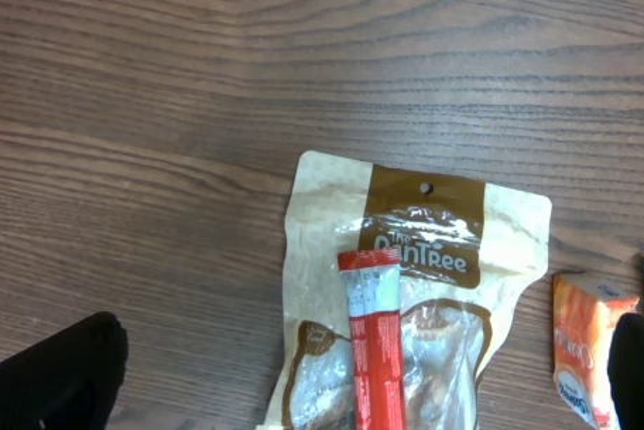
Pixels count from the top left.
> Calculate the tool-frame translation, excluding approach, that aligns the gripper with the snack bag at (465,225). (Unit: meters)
The gripper should go 0.060 meters right and 0.070 meters down.
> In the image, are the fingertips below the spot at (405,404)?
No.
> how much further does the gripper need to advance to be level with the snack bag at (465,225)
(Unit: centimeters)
15.5 centimeters forward.
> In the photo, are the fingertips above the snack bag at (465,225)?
No.
